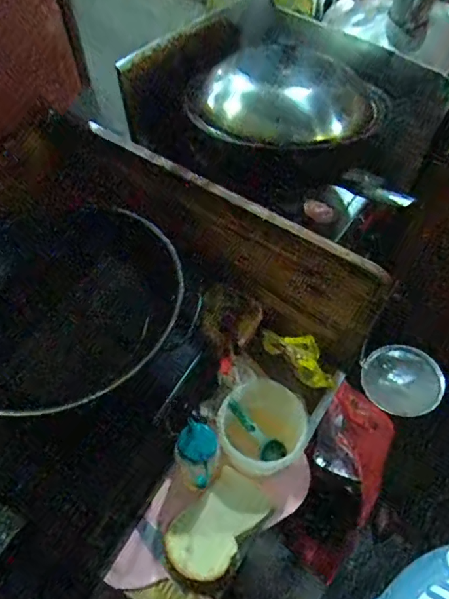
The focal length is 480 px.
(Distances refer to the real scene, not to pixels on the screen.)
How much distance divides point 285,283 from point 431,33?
0.70 meters

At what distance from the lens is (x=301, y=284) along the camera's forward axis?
68.3 cm

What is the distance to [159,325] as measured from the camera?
2.394 feet

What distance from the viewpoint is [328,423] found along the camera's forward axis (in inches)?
35.01

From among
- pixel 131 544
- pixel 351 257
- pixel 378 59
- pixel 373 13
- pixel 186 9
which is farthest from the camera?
pixel 186 9

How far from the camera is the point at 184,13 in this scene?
1.82 m

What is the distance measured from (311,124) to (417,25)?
1.487ft

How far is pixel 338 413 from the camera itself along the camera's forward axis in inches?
34.57

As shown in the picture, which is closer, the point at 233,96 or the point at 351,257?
the point at 351,257

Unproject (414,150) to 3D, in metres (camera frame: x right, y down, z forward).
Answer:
(0.392, -0.307, 0.983)

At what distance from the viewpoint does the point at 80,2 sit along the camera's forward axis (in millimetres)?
1968

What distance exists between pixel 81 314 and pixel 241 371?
0.26 m

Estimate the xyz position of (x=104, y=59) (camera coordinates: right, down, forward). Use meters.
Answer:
(-0.537, -1.070, 2.134)

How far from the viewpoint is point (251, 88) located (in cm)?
75.9

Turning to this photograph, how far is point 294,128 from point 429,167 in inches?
12.98

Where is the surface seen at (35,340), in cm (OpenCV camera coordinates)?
(-27.4, 5.9, 69.3)

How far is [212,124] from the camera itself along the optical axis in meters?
0.76

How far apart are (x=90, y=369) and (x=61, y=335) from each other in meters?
0.07

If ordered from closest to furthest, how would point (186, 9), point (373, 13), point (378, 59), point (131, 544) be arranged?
point (131, 544)
point (378, 59)
point (373, 13)
point (186, 9)

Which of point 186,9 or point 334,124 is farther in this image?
point 186,9

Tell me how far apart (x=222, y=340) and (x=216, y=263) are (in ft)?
0.40

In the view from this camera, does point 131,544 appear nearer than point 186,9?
Yes

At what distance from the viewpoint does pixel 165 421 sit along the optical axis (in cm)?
69.2
